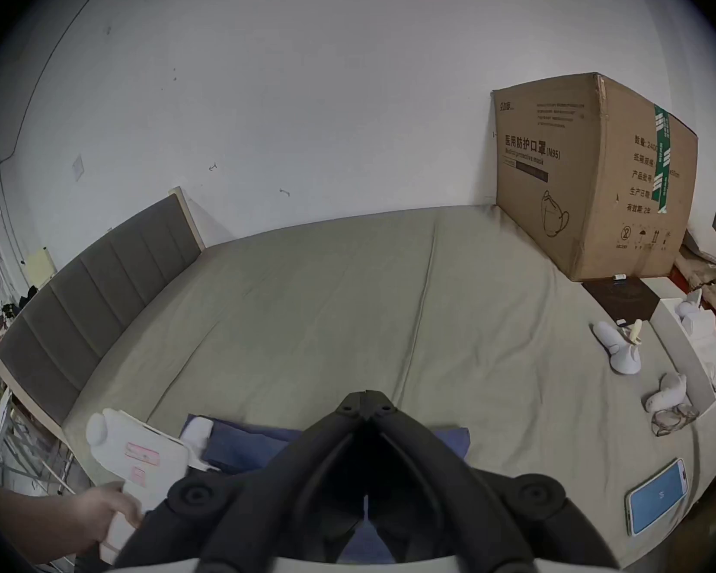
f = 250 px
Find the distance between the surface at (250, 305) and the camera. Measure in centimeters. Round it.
Its depth is about 61 centimeters.
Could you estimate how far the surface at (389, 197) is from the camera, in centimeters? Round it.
Maybe 100 centimeters.
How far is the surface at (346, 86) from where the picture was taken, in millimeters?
Roughly 741 millimeters from the viewpoint.
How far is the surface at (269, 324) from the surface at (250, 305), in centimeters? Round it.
Estimated: 12 centimeters.
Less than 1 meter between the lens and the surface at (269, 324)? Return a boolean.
true
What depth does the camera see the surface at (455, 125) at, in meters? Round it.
Maybe 0.79 meters.
